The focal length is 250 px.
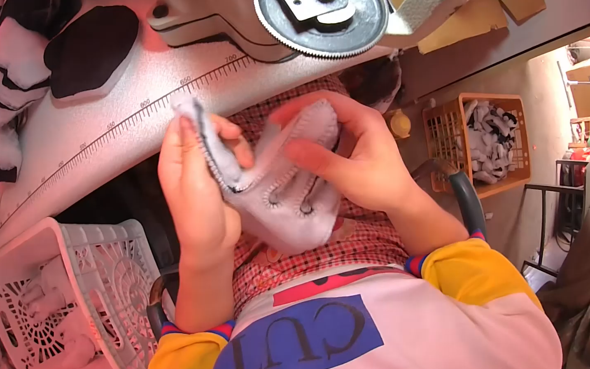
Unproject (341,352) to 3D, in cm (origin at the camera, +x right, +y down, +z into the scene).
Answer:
(4.3, 14.6, 18.3)

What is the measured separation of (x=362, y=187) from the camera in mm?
178

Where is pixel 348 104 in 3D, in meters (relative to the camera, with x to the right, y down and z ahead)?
(0.039, -0.057, 0.174)

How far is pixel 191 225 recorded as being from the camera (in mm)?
173

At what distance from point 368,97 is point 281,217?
2.589 feet

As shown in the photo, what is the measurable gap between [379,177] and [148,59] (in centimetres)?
25.6

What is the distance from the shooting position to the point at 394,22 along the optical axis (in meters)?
0.10

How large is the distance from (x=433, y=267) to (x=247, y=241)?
0.919 feet

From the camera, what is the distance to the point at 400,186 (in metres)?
0.18

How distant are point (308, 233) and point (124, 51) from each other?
0.863ft

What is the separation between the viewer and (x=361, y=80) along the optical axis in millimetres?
811

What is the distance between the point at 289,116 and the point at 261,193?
0.207 ft

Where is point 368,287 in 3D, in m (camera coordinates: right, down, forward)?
(0.078, 0.108, 0.244)

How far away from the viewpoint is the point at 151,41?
20.9 cm

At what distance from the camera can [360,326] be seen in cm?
18.8

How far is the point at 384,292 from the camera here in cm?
23.0

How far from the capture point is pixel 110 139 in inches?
8.60
